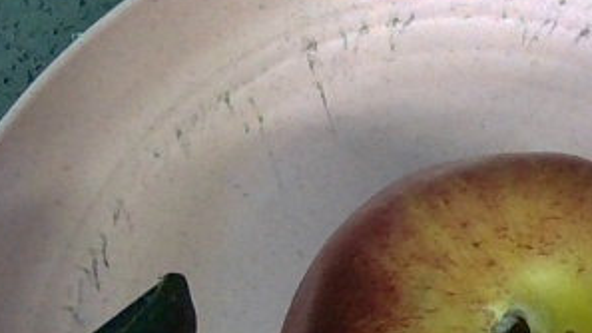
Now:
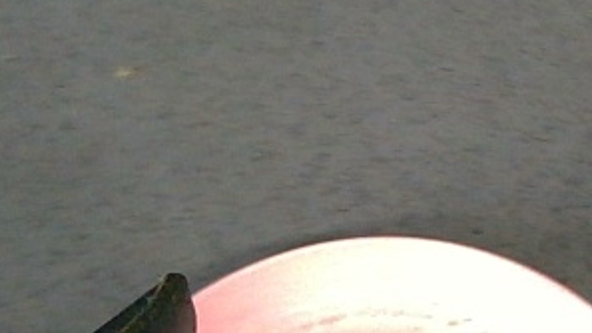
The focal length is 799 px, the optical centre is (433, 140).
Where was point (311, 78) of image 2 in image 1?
out of view
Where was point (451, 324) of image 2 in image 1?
[585, 32]
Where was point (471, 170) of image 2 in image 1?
out of view
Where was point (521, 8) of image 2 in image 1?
out of view
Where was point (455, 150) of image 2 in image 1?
out of view
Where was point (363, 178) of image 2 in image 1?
out of view
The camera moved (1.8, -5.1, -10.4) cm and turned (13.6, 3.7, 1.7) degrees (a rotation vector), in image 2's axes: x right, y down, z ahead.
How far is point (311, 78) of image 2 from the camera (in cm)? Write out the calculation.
Same point in image 1: out of view, so can't triangulate
Depth ~ 39.4 cm
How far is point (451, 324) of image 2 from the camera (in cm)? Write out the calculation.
Same point in image 1: (585, 32)
Lens distortion: small
Without the rotation = (585, 32) rotated by (-13.6, -3.7, -1.7) degrees = (531, 219)
Parallax in y = 219 - 324 = -105 px
Pixels from centre = 219 - 140 = 79 px
Depth = (focal length * move down - pixels from centre * move ahead) / parallax = (799 * (-5.1) - 79 * (-10.4)) / (-105) = (-4074.9 - (-821.6)) / (-105) = -3253.3 / (-105) = 31.0 cm
